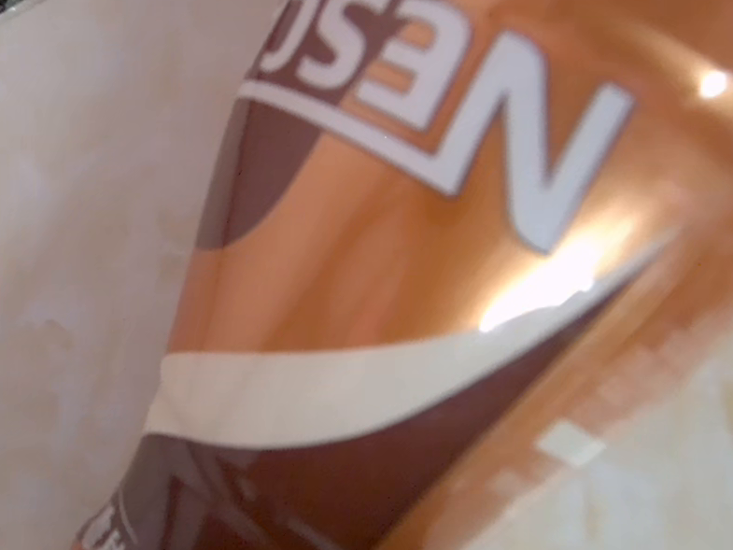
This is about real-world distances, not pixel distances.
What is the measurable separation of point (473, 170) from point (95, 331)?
7.3cm

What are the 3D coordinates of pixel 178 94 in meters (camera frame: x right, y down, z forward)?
(-0.034, -0.031, 0.109)

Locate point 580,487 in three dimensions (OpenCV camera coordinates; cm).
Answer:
(2.9, 3.0, 11.0)

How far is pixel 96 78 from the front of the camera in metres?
0.107

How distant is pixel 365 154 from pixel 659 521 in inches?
3.16

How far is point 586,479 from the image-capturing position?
0.111 metres

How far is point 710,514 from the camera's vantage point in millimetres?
113

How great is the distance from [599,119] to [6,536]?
0.103 metres

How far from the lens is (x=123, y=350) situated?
103 mm

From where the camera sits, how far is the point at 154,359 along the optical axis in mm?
103

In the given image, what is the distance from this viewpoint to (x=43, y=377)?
100 millimetres

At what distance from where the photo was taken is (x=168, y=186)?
0.107 m

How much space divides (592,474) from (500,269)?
2.52 inches

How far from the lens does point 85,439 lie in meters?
0.100

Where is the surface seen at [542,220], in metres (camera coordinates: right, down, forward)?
(0.013, -0.004, 0.059)

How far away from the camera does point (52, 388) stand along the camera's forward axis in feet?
0.329
